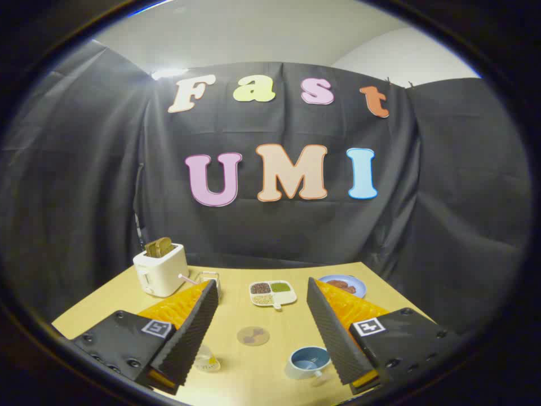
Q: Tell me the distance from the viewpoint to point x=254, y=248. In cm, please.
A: 93.8 centimeters.
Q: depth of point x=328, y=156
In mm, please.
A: 923 millimeters.
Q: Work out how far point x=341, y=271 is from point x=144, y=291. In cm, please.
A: 83.1 centimeters.
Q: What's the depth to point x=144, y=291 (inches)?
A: 18.4 inches.
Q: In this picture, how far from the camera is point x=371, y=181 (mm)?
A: 932 millimeters.
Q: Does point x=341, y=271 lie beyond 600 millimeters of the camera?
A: Yes.
